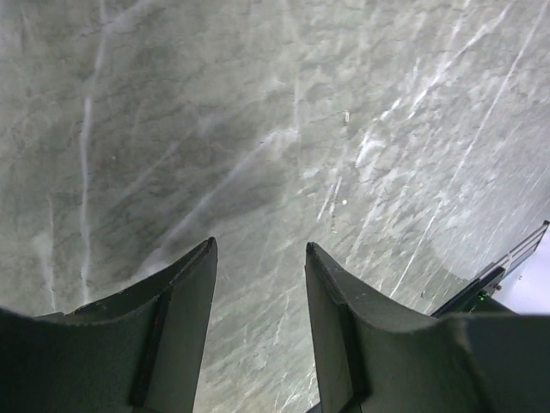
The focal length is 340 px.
the point at column 343, row 273 z distance from camera: 10.7 centimeters
depth of the point at column 284, row 28: 13.4 centimeters
the point at column 197, row 366 vs the point at column 47, row 46 nearer: the point at column 47, row 46
